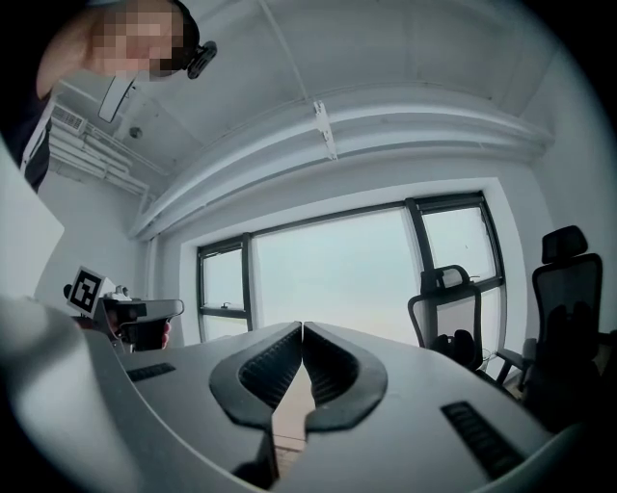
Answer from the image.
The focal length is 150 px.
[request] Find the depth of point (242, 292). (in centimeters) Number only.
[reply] 144.7
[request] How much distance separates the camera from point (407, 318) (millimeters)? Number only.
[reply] 996
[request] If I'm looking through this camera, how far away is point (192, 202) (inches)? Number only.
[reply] 41.7
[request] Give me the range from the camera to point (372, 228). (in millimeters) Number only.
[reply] 1229
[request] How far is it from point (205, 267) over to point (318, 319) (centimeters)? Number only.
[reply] 156.0
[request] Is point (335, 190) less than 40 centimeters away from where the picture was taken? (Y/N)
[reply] N
